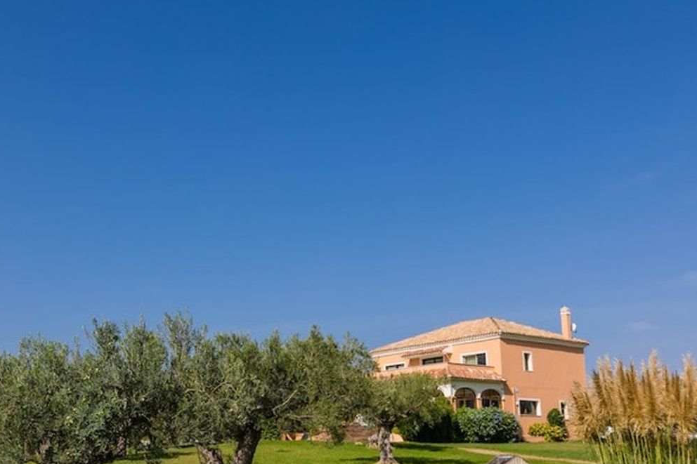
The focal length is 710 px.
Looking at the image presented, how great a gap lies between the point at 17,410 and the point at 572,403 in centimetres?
861

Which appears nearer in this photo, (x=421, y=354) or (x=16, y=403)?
(x=16, y=403)

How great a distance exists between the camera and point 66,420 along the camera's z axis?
10586 mm

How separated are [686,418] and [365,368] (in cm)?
1709

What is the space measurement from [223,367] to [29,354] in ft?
18.9

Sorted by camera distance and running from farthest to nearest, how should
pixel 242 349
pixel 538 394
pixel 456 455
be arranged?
pixel 538 394
pixel 456 455
pixel 242 349

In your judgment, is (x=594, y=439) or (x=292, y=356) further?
(x=292, y=356)

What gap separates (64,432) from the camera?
35.5 feet

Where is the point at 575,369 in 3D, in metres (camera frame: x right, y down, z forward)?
(19.08, 11.95, 62.17)

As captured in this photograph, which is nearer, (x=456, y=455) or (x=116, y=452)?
(x=116, y=452)

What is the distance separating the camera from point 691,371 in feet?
33.3

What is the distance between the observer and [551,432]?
52.8 m

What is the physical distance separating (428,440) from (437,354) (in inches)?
404

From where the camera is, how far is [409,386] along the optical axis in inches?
1467

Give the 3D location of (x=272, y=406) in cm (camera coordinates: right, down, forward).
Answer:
(-228, 527, 2088)

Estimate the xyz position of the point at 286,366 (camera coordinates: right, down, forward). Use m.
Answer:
(-1.91, 4.12, 21.28)

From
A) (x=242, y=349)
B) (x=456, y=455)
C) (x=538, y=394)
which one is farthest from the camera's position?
(x=538, y=394)

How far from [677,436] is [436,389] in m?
30.8

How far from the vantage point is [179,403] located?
12.8 m

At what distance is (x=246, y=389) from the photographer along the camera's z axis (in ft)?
55.0

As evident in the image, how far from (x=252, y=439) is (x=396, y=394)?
15370mm

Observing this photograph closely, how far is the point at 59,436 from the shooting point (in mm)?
10876

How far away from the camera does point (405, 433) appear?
160 ft
